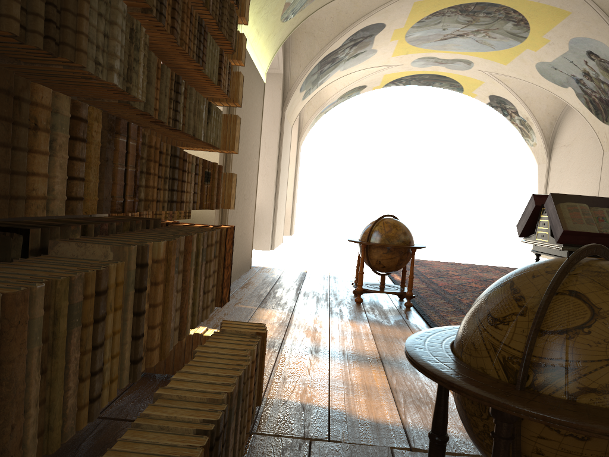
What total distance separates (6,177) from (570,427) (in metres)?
1.54

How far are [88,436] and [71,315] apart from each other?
1914mm

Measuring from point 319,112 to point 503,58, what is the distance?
8.04 meters

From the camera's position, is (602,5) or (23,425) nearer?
(23,425)

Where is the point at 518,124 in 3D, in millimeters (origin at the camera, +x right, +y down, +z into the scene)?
(9835, -5286, 24256)

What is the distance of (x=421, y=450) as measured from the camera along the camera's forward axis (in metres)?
3.37

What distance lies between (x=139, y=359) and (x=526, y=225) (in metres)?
8.04

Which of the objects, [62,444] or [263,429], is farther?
[263,429]

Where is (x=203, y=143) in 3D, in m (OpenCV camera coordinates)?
(-0.64, -0.61, 3.35)

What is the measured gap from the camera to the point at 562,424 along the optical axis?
1430 mm

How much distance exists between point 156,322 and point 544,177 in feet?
79.5

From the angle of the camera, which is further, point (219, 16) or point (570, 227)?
point (570, 227)

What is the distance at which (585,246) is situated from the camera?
1.87 meters

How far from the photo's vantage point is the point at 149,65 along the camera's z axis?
7.25 ft

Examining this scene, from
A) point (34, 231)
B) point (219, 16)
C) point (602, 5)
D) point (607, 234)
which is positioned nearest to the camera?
point (34, 231)

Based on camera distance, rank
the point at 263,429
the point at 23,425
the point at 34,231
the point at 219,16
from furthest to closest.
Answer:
1. the point at 263,429
2. the point at 219,16
3. the point at 34,231
4. the point at 23,425

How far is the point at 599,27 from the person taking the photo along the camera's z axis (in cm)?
1423

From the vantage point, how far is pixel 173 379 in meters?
2.65

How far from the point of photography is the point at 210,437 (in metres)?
2.10

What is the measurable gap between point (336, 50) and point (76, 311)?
613 inches

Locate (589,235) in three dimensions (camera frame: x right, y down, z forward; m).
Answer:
(4.01, -0.05, 7.44)

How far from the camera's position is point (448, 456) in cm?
331

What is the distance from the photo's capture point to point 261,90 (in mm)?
10831
